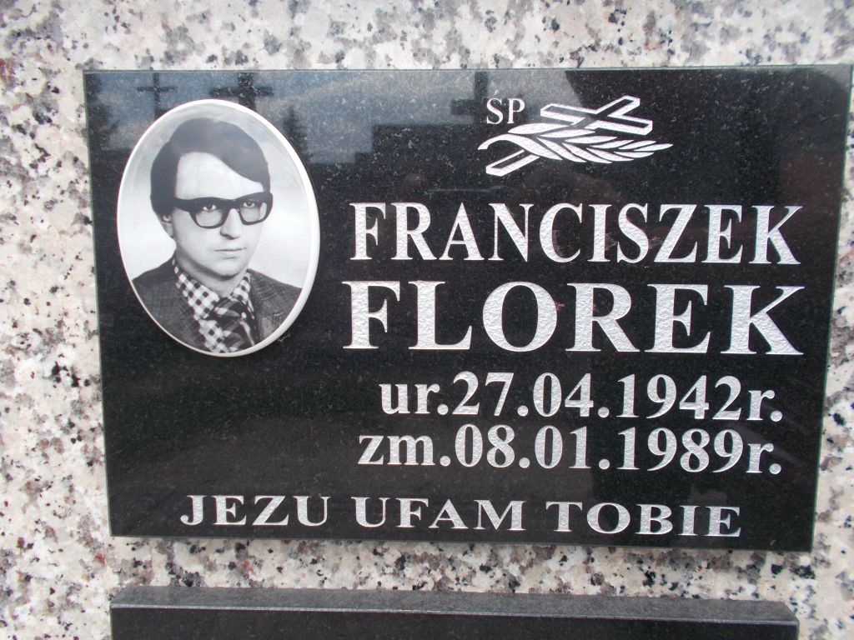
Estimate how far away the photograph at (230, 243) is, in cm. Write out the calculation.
Edge pixels: (217, 100), (219, 357)
True span ≈ 10.3 cm
Apparent span = √((219 − 217)² + (357 − 100)²) = 257 px
Focal length ≈ 640 px
Distance = focal length × true span / apparent span = 640 × 10.3 / 257 = 25.6 cm
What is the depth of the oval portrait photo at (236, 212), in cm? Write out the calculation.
Edge pixels: (216, 100), (216, 357)
True span ≈ 10.3 cm
Apparent span = 357 − 100 = 257 px
Distance = focal length × true span / apparent span = 640 × 10.3 / 257 = 25.6 cm
